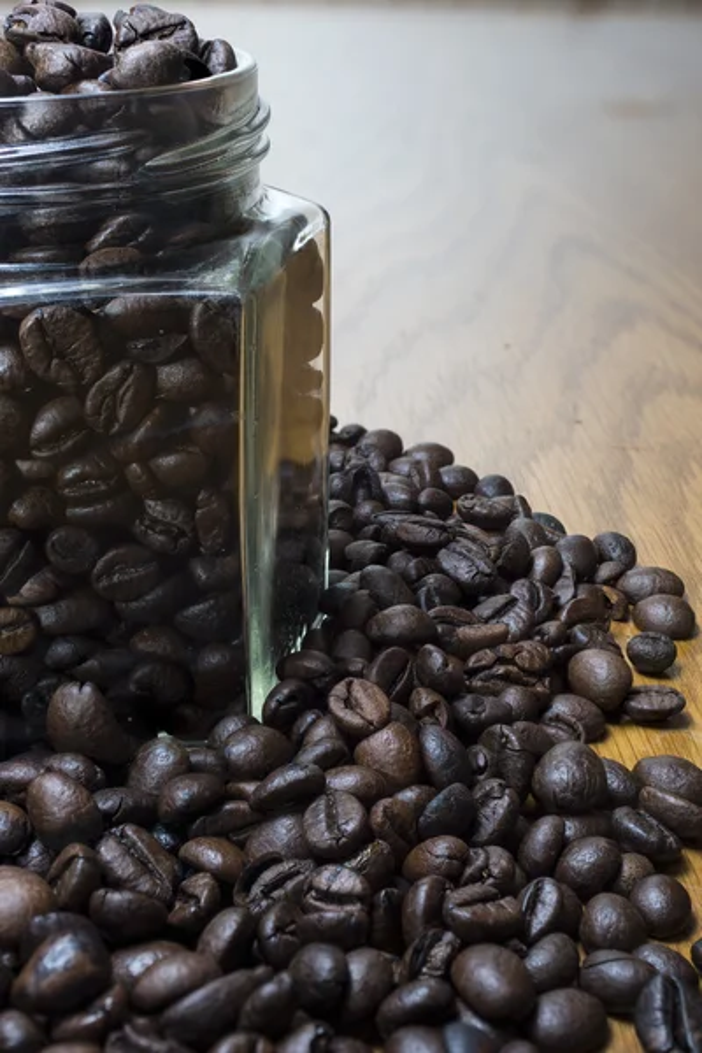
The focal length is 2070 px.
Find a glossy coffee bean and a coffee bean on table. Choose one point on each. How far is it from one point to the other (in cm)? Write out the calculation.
Glossy coffee bean: pixel (615, 980), depth ≈ 24.7 cm
Coffee bean on table: pixel (494, 981), depth ≈ 24.1 cm
Offset in the image plane ≈ 1.5 cm
Depth offset = 24.7 − 24.1 = 0.6 cm
Total distance = √(offset in the image plane² + depth offset²) = √(1.5² + 0.6²) = 1.6 cm
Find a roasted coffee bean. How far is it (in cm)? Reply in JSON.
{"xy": [64, 980], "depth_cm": 23.3}
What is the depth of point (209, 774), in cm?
27.0
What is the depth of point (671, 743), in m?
0.30
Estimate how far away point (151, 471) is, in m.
0.27
